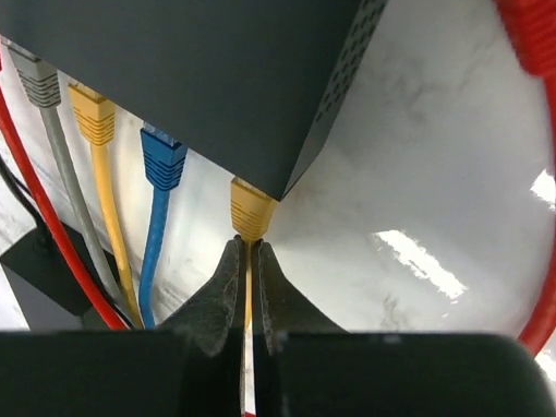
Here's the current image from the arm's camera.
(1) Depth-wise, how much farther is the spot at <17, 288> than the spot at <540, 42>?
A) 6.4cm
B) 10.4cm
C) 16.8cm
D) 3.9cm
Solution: C
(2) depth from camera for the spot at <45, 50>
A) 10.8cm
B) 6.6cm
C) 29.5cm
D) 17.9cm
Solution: A
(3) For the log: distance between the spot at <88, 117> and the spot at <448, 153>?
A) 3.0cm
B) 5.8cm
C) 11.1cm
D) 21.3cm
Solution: C
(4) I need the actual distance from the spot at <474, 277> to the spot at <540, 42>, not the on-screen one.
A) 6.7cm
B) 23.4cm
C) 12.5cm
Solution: A
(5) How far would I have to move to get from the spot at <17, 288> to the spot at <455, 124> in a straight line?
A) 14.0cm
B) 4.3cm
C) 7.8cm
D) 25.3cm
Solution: D
